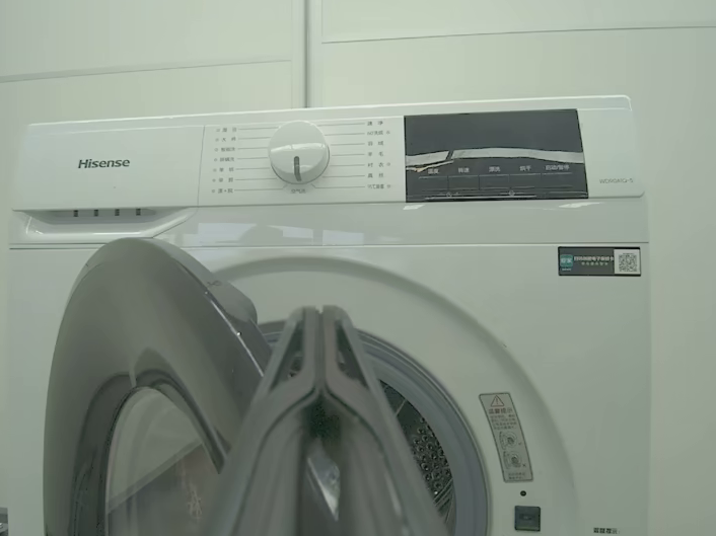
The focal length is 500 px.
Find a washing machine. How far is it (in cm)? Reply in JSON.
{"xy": [430, 216], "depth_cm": 42.8}
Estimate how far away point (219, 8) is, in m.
1.096
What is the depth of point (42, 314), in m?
0.462
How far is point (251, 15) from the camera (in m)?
1.086
